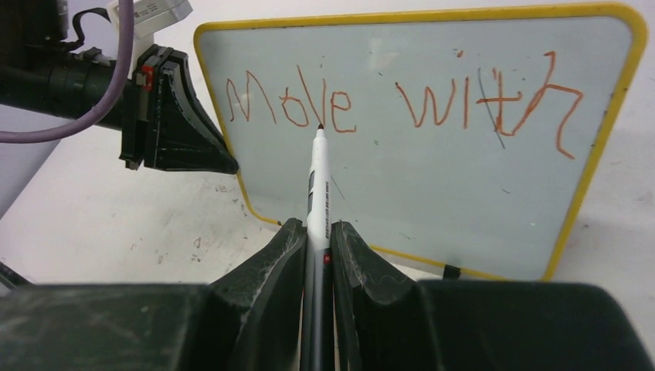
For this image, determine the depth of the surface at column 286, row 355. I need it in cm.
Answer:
7.3cm
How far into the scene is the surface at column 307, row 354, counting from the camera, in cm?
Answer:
9.5cm
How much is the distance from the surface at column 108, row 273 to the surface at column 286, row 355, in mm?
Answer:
502mm
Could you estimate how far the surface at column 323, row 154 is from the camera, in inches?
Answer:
6.3in
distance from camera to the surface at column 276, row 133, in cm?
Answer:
31.0cm
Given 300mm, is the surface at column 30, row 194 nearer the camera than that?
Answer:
no
